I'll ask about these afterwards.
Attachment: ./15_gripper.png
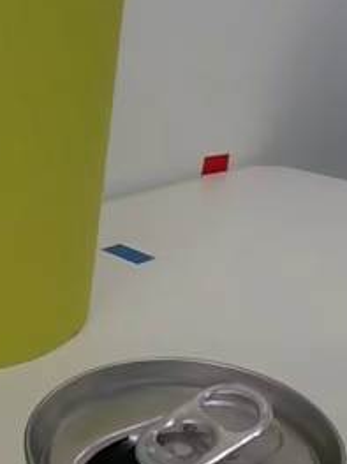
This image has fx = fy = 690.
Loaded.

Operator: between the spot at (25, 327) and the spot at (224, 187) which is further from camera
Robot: the spot at (224, 187)
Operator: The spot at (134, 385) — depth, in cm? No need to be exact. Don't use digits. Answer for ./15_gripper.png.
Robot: thirteen centimetres
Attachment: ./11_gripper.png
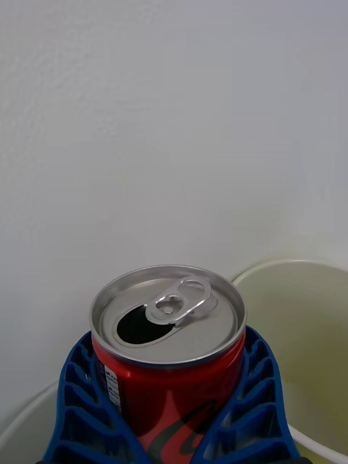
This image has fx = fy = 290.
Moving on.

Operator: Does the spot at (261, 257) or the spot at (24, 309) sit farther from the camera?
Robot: the spot at (261, 257)
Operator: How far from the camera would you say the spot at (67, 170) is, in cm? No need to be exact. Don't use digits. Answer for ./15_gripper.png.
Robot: thirty-two centimetres
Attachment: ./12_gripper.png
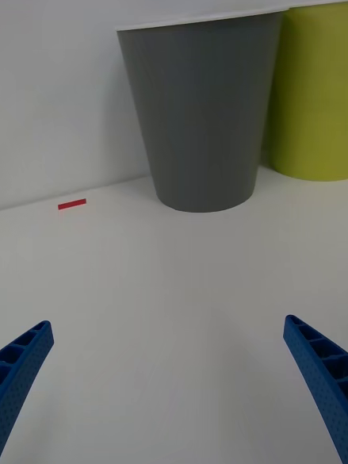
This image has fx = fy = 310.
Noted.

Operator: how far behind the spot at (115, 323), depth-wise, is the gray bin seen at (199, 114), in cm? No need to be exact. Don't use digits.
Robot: seven centimetres
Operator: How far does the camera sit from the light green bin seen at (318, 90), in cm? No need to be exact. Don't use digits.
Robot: forty-one centimetres
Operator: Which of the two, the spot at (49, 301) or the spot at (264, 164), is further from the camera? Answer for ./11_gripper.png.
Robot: the spot at (264, 164)
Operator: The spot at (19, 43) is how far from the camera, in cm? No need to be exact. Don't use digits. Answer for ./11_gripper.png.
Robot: thirteen centimetres
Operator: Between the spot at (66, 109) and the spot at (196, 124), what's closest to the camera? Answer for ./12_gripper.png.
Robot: the spot at (196, 124)
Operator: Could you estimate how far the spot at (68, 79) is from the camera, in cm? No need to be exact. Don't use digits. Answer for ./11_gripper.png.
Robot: fourteen centimetres
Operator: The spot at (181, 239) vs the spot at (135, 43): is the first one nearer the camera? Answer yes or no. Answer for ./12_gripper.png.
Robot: no
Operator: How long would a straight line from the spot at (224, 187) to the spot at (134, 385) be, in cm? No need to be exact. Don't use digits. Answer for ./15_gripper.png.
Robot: fifty-seven centimetres
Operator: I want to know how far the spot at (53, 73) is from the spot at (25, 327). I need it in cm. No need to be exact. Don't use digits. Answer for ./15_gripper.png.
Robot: twelve centimetres
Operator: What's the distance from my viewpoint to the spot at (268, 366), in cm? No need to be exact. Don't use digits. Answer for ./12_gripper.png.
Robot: twenty-four centimetres
